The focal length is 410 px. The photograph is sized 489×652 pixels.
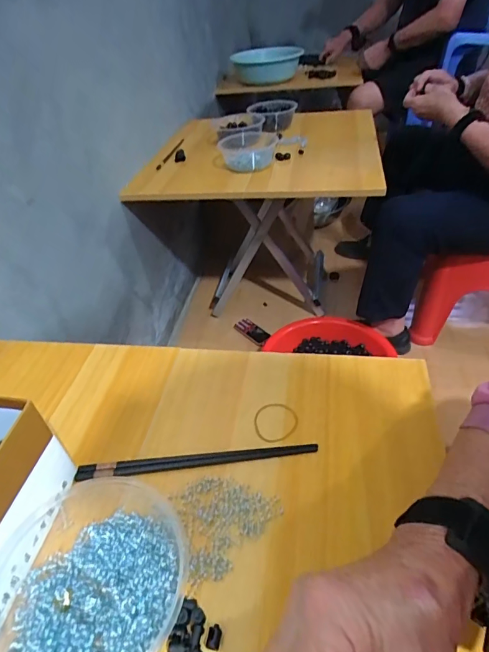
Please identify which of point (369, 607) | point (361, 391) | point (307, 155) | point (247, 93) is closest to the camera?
point (369, 607)

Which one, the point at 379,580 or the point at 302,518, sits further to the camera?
the point at 302,518

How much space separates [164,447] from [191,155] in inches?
37.35

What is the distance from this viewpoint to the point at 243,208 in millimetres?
1125

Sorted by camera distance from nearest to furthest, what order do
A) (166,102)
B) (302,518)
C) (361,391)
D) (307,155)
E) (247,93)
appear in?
(302,518) < (361,391) < (307,155) < (166,102) < (247,93)

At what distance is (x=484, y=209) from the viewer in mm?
855

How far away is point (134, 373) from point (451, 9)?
1501 millimetres

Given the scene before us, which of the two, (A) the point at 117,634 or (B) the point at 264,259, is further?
(B) the point at 264,259

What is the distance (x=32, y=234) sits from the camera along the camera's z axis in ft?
2.316

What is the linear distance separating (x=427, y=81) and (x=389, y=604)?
0.965m

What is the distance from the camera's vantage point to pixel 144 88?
1.216 metres

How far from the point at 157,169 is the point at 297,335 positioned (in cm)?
57.7

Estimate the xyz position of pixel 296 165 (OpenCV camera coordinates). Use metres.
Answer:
(0.136, -0.421, 1.079)

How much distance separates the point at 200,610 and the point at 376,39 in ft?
6.546

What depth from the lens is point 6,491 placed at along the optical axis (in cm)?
33.1

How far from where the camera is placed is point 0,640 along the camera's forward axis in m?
0.310

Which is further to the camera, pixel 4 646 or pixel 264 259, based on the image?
pixel 264 259

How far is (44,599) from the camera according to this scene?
30.6 centimetres

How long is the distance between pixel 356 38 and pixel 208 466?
6.367 feet

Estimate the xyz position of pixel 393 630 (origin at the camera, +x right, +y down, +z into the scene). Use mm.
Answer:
(73, 149, 202)

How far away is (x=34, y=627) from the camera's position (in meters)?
0.291

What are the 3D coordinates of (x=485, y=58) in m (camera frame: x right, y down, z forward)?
(0.905, -1.003, 1.548)

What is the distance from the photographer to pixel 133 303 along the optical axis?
1.045 meters
